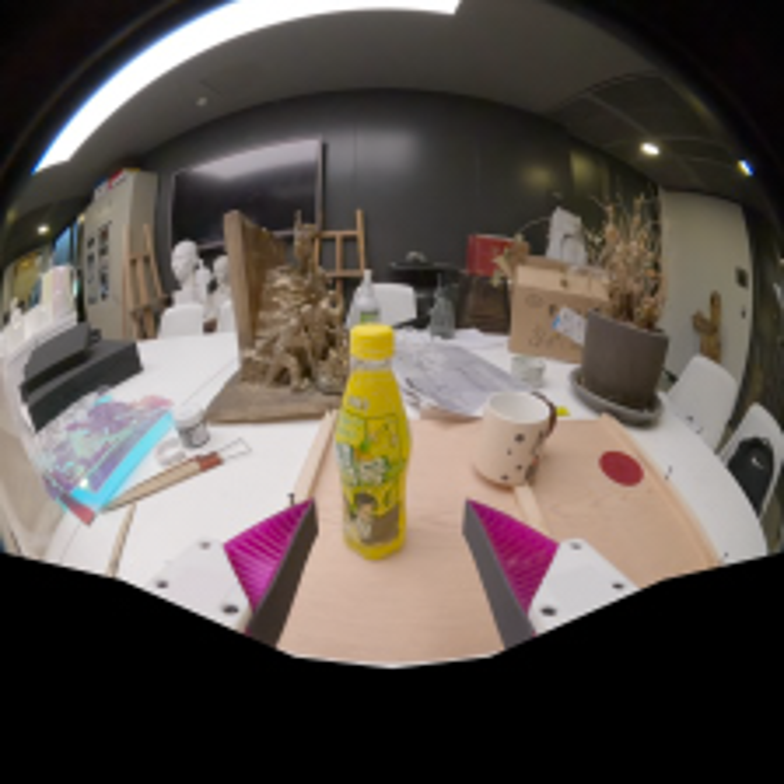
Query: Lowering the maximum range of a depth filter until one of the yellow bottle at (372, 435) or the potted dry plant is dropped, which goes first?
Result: the potted dry plant
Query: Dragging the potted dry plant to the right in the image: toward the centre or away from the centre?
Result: away from the centre
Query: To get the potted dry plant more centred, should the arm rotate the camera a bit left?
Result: no
